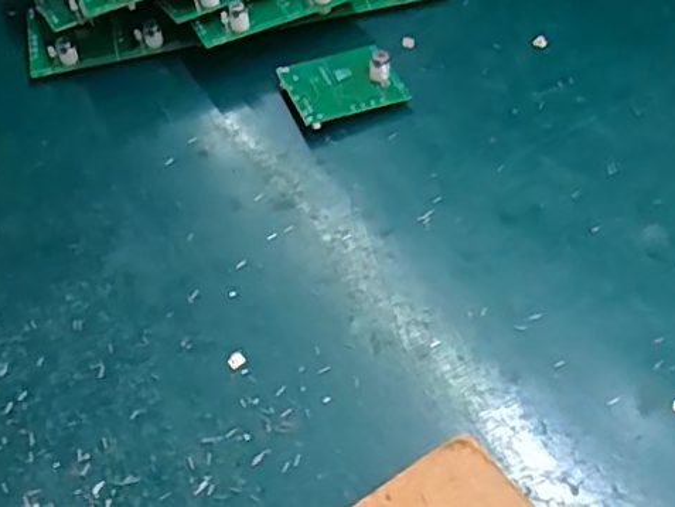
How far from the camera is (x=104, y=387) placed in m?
0.318

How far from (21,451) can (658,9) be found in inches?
14.71

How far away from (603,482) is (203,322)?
0.527 feet

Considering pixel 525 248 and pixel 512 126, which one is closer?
pixel 525 248

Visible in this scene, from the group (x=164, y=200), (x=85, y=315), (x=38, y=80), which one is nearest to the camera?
(x=85, y=315)

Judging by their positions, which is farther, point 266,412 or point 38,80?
point 38,80

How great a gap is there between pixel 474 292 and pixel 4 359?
189 mm

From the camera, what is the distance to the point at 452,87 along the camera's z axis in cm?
41.4

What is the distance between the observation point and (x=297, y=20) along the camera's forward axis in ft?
1.429

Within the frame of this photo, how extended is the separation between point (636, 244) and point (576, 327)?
0.050 meters

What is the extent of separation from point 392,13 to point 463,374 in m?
0.224

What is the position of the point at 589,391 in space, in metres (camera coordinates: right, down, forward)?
(0.092, 0.051, 0.309)

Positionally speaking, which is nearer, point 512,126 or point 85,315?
point 85,315

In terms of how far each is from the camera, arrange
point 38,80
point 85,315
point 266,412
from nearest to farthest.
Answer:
point 266,412 < point 85,315 < point 38,80

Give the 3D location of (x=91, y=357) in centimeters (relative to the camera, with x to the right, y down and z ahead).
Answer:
(-9.7, 4.1, 32.7)

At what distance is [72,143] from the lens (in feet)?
1.315

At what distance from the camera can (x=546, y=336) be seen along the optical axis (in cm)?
32.4

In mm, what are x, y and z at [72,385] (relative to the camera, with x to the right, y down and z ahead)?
(-102, 51, 320)

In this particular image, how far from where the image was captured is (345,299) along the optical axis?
0.338 metres

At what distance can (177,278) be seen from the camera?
0.349 m

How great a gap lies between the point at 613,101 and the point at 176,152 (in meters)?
0.209

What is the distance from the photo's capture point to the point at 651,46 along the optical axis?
42.1 centimetres

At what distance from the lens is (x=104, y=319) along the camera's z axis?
13.30 inches
